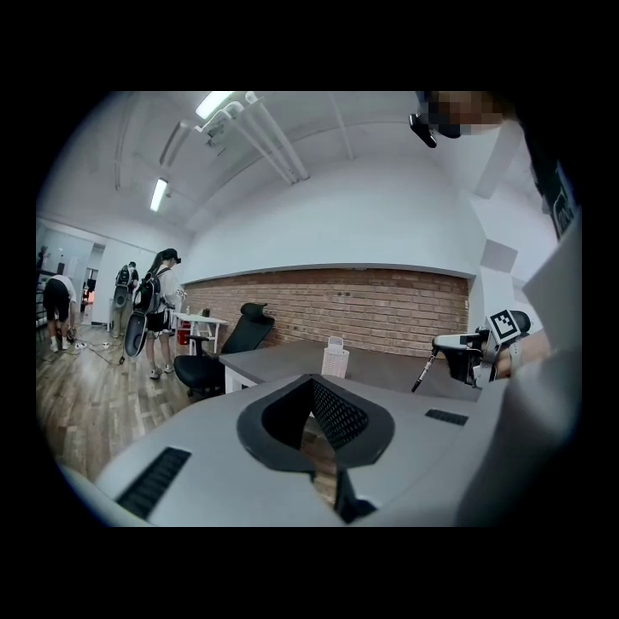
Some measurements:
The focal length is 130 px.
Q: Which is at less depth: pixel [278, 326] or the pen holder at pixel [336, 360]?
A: the pen holder at pixel [336, 360]
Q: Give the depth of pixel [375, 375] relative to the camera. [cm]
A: 47.6 centimetres
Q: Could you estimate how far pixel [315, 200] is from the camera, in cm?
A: 120.6 centimetres
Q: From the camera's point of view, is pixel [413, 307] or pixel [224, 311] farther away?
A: pixel [224, 311]
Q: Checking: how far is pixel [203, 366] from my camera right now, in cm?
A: 78.8 centimetres
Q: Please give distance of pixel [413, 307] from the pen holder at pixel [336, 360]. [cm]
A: 89.7 centimetres
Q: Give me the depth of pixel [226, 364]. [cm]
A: 41.7 centimetres
